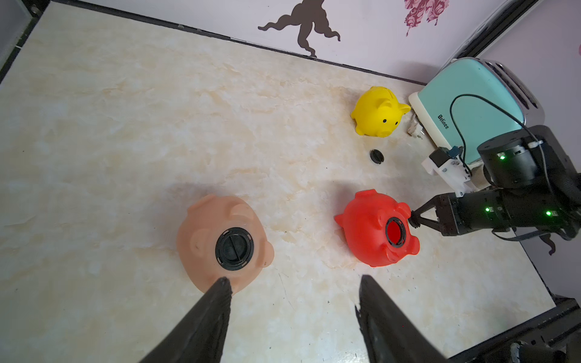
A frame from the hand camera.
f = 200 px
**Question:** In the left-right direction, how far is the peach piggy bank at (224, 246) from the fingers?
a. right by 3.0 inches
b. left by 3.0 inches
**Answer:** b. left by 3.0 inches

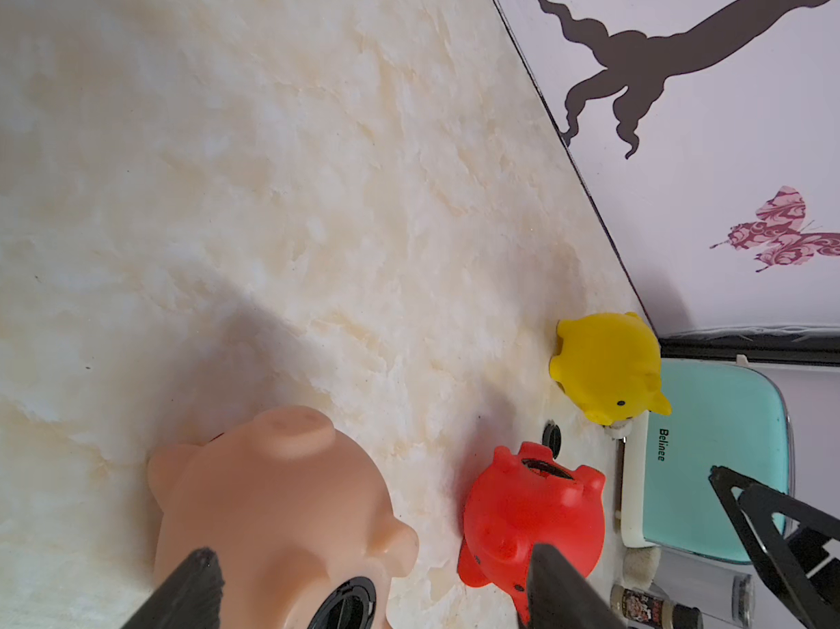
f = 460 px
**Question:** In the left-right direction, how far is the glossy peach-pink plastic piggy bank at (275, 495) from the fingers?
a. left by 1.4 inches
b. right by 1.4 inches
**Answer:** a. left by 1.4 inches

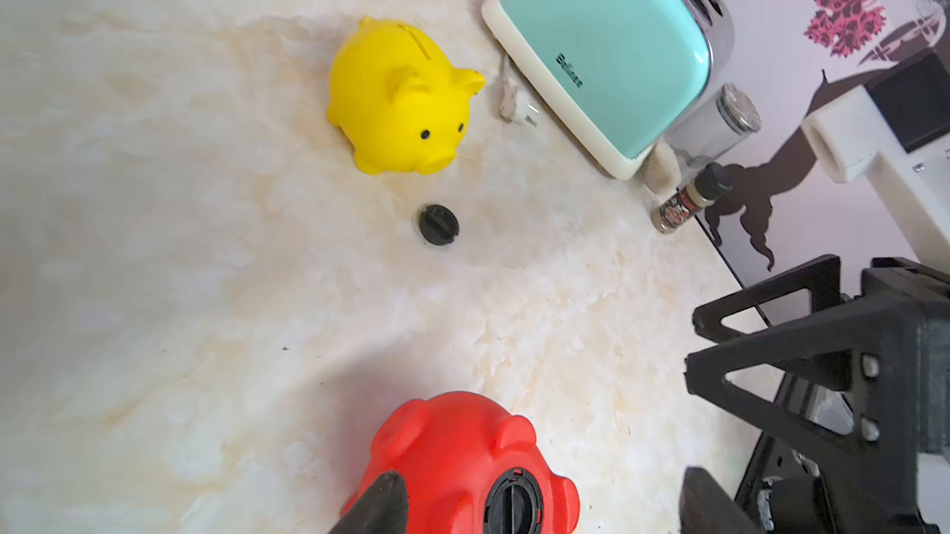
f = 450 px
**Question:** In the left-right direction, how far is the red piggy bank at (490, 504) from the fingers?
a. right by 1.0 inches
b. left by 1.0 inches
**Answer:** b. left by 1.0 inches

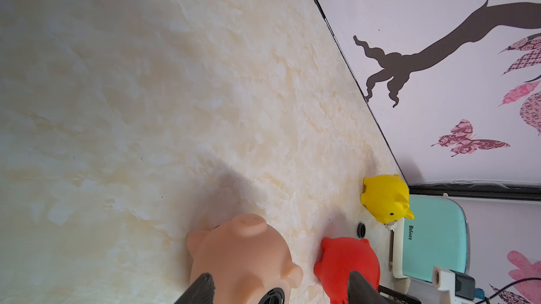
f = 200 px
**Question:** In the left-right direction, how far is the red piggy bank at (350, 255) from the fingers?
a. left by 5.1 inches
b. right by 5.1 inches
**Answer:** b. right by 5.1 inches

